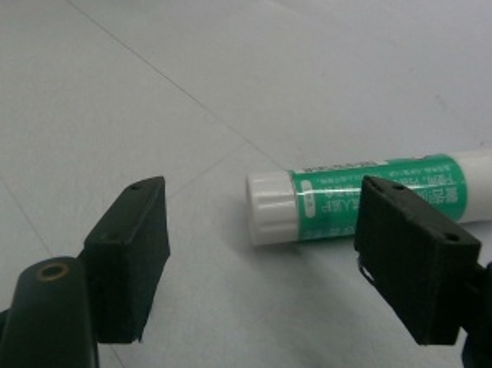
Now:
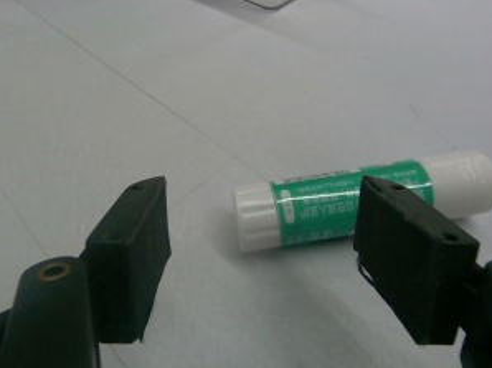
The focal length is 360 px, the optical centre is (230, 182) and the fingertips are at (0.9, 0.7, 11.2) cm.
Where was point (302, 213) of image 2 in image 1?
[324, 207]
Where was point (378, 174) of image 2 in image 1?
[408, 168]
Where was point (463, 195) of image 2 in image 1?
out of view
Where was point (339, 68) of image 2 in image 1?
[361, 51]
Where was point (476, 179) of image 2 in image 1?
out of view
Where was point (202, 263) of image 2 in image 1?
[209, 254]
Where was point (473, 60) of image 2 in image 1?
out of view
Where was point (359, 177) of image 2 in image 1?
[384, 171]
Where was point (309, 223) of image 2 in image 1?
[331, 218]
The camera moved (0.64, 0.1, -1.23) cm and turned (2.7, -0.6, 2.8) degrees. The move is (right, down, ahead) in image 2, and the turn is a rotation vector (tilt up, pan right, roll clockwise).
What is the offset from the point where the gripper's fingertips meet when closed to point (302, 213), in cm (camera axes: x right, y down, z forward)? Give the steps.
Match in image 1: (324, 207)
Lens distortion: small
Without the rotation = (324, 207) rotated by (-2.7, 0.6, -2.8) degrees = (330, 219)
Shift in x = 330 − 302 = 28 px
Pixels from centre = 330 − 230 = 100 px
Depth = (focal length × move right − pixels from centre × move ahead) / shift = (360 × 0.64 − 100 × (-1.23)) / 28 = (230.4 − (-123)) / 28 = 353.4 / 28 = 12.6 cm
Right of the camera = (x − centre x) × depth / focal length = (302 − 230) × 12.6 / 360 = 2.5 cm
Down from the camera = (y − centre y) × depth / focal length = (213 − 182) × 12.6 / 360 = 1.1 cm
From the fingertips = (right, down, depth) − fingertips = (2.5, 1.1, 12.6) − (0.9, 0.7, 11.2) = (1.6, 0.4, 1.4) cm
If I closed now, would that point be between the fingertips? maybe
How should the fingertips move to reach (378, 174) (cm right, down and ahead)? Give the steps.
Match in image 1: (408, 168)
Lens distortion: small
Without the rotation = (408, 168) rotated by (-2.7, 0.6, -2.8) degrees = (412, 176)
Shift in x = 412 − 378 = 34 px
Pixels from centre = 412 − 230 = 182 px
Depth = (focal length × move right − pixels from centre × move ahead) / shift = (360 × 0.64 − 182 × (-1.23)) / 34 = (230.4 − (-223.86)) / 34 = 454.26 / 34 = 13.4 cm
Right of the camera = (x − centre x) × depth / focal length = (378 − 230) × 13.4 / 360 = 5.5 cm
Down from the camera = (y − centre y) × depth / focal length = (174 − 182) × 13.4 / 360 = -0.3 cm
From the fingertips = (right, down, depth) − fingertips = (5.5, -0.3, 13.4) − (0.9, 0.7, 11.2) = (4.6, -1.0, 2.2) cm
If I closed now, would that point be between the fingertips? no
